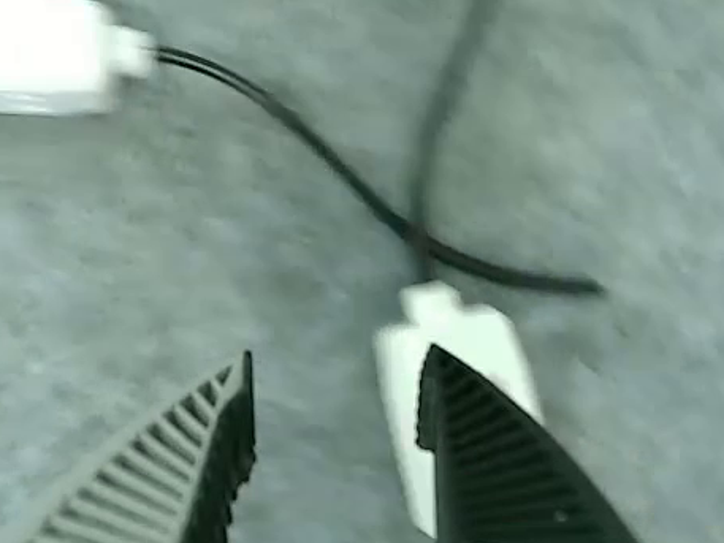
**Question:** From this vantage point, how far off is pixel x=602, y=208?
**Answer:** roughly 7.7 in

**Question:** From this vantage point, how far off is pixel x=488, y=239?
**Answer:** roughly 7.4 in

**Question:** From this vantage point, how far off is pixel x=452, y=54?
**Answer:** roughly 7.4 in

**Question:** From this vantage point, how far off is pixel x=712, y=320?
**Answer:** roughly 7.9 in

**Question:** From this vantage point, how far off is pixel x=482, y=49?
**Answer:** roughly 7.5 in

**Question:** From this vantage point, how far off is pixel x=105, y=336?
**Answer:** roughly 6.6 in

